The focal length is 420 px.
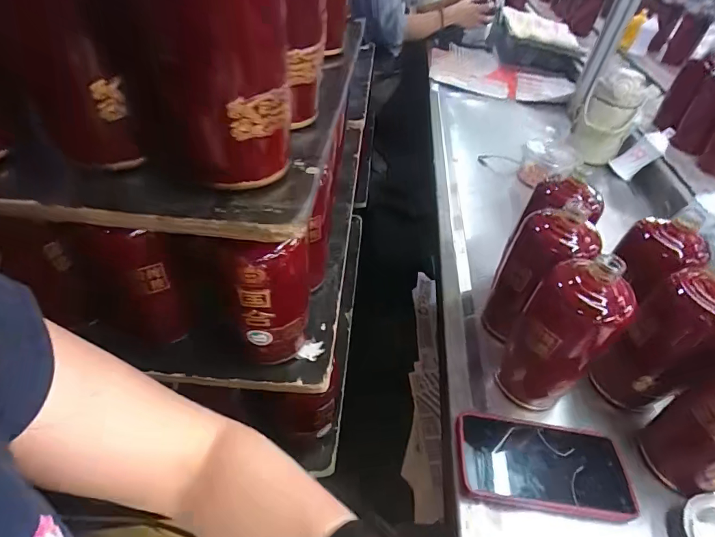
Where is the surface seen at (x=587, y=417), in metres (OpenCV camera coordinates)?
(0.264, 0.172, 0.476)

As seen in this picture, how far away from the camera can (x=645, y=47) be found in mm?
1627

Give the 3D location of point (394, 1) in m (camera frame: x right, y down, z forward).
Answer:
(0.118, -0.843, 1.320)

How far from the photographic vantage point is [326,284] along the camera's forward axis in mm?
524

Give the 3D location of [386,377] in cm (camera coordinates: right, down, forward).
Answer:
(9.4, 35.5, 134.6)

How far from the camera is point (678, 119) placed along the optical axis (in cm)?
101.6

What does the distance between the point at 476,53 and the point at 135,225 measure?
4.878 ft

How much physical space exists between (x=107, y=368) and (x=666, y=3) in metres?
2.215

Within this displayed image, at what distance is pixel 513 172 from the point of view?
885 mm

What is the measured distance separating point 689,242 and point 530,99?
0.879m

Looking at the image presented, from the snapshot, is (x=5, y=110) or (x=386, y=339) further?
(x=386, y=339)

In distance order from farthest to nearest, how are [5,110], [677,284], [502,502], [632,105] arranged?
1. [632,105]
2. [677,284]
3. [502,502]
4. [5,110]

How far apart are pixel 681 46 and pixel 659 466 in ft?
6.089

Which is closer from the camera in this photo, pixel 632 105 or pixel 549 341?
pixel 549 341

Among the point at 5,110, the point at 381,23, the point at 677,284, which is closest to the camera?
the point at 5,110

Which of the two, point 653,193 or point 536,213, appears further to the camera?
point 653,193

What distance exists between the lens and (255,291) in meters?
0.350

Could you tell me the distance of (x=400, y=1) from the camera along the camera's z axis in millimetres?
1351

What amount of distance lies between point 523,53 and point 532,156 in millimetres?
837

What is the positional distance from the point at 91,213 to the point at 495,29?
175.1 centimetres

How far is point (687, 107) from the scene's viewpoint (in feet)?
3.252

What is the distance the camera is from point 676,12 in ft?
5.263

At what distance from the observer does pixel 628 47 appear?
5.273 ft
